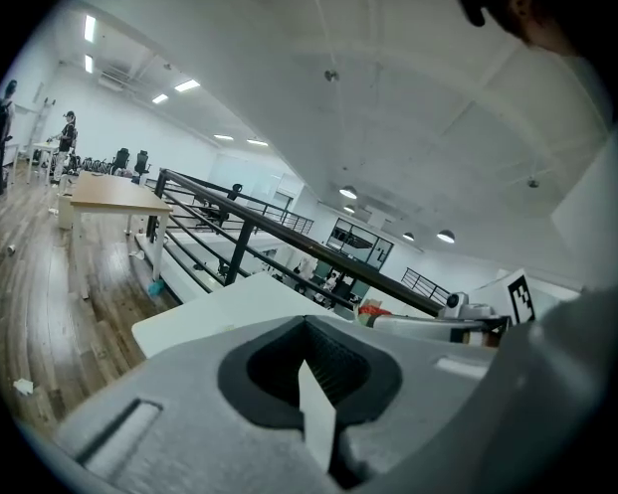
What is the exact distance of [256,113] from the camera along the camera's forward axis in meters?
1.877

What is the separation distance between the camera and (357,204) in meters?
6.749

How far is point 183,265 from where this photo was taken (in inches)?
46.78

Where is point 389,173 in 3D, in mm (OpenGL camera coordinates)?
(2562, 2317, -4162)

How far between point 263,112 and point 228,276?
267.9 cm

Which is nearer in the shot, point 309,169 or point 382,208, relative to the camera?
point 309,169

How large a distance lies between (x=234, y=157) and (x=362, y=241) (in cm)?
722.5

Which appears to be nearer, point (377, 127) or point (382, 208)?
point (377, 127)

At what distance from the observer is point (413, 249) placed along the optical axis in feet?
22.833

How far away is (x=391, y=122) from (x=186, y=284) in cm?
445.1

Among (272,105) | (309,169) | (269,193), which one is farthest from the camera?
(269,193)

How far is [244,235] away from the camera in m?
0.934

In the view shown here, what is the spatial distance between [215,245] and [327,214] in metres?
5.932

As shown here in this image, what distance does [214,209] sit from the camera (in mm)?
2548

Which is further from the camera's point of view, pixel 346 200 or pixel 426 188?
pixel 346 200

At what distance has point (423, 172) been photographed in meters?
3.347

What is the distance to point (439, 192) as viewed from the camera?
365.9 cm

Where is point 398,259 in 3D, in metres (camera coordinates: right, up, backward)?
(4.690, -0.690, -7.245)

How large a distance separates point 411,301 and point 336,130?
428.3cm

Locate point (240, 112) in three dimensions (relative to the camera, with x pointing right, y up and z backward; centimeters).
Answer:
(-101.8, 202.5, -166.7)

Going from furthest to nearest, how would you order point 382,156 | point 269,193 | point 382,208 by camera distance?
point 382,208, point 269,193, point 382,156

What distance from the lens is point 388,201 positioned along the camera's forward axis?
5.841 m

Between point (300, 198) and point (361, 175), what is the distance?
2.502 metres
